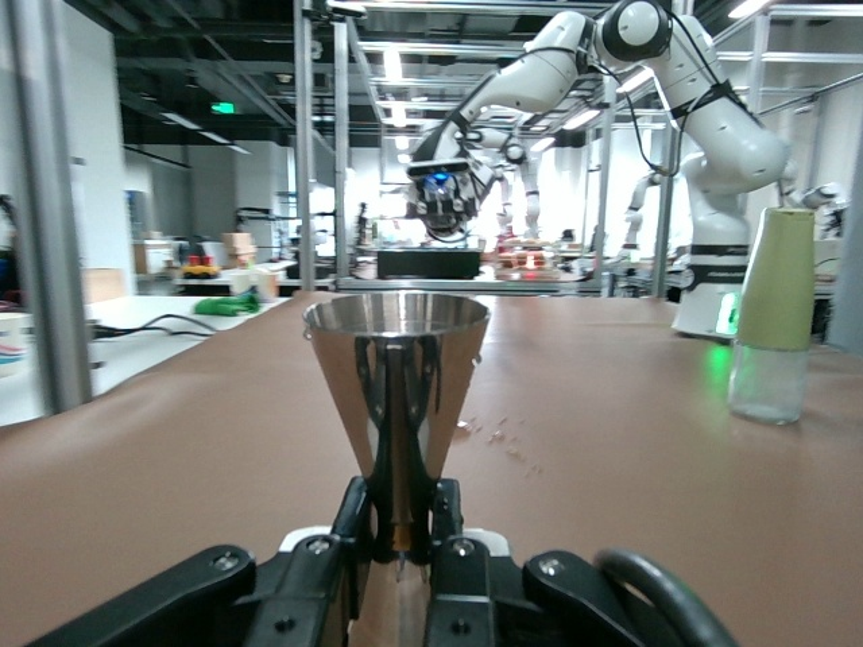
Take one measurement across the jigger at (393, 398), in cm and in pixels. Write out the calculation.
Actual span ≈ 7.4 cm
Opposite edges: (387, 561), (397, 293)
Span in pixels = √((397 − 387)² + (561 − 293)²) = 268 px
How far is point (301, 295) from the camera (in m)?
1.634
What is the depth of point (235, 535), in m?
0.349
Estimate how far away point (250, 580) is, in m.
0.107
